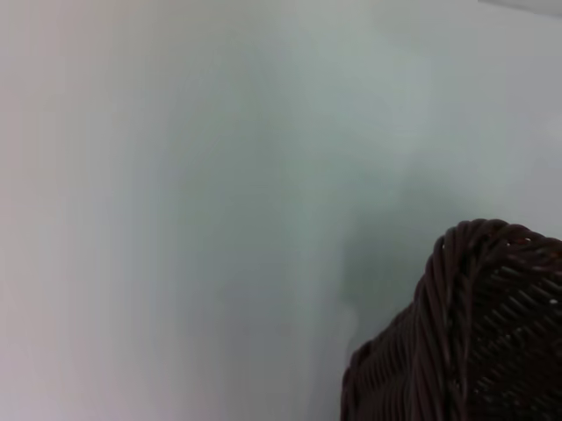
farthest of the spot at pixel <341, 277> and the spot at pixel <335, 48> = spot at pixel <335, 48>
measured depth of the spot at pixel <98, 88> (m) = 0.293
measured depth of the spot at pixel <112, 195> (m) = 0.278
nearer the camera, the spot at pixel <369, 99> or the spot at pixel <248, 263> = spot at pixel <248, 263>
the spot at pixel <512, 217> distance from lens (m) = 0.346
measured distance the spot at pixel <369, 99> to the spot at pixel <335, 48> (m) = 0.040
